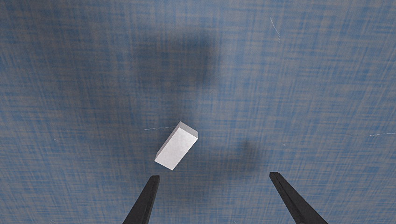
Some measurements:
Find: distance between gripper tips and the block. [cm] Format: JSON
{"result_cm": 5.4}
